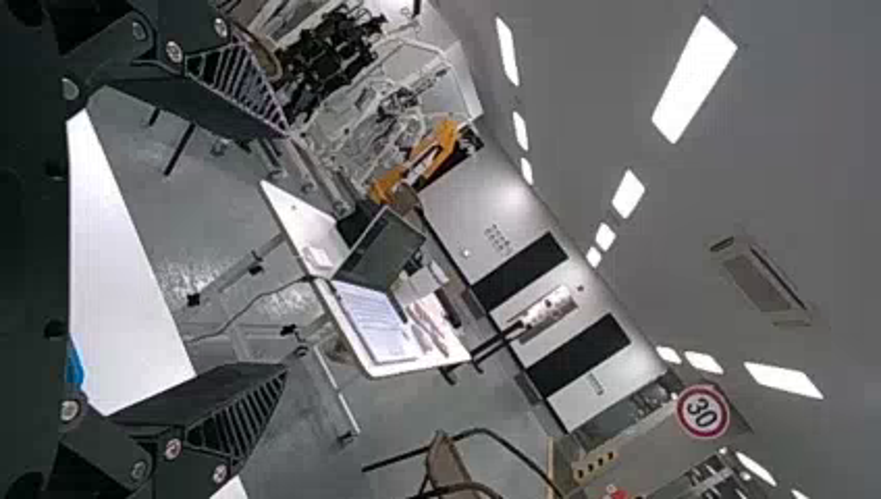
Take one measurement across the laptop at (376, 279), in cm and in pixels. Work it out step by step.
Actual size ≈ 36.1 cm
Opposite edges: (374, 360), (379, 213)
Size in the image = sqrt((379 - 374)^2 + (360 - 213)^2) = 147 px
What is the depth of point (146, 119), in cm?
237.8
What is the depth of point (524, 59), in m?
5.311
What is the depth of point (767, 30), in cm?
216.5
